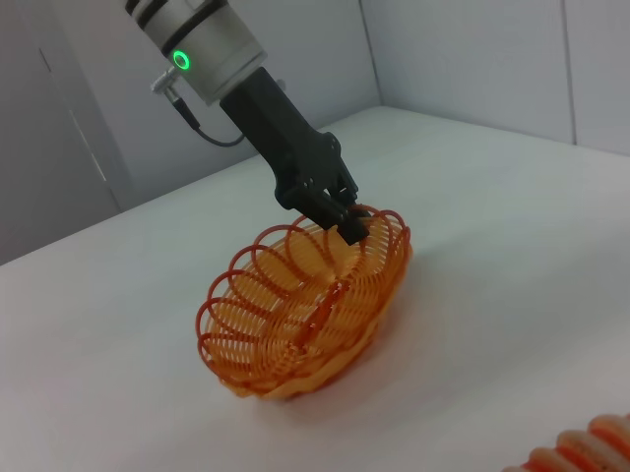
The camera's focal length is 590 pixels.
**Say which is nearer to the lens: the basket at (306, 310) or pixel (599, 62).
(A) pixel (599, 62) (B) the basket at (306, 310)**
(B)

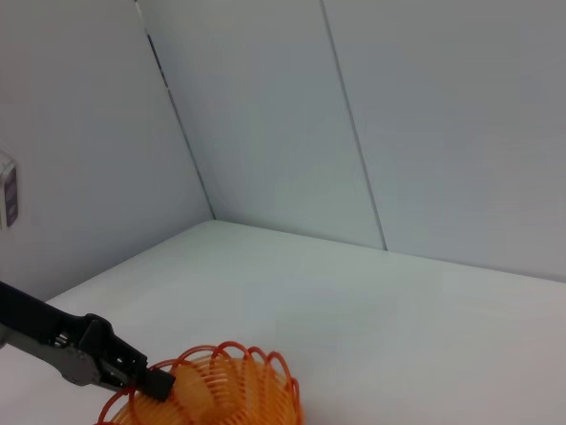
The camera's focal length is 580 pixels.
**Say which is nearer to the lens: the basket at (218, 407) or pixel (333, 1).
(A) pixel (333, 1) (B) the basket at (218, 407)**
(B)

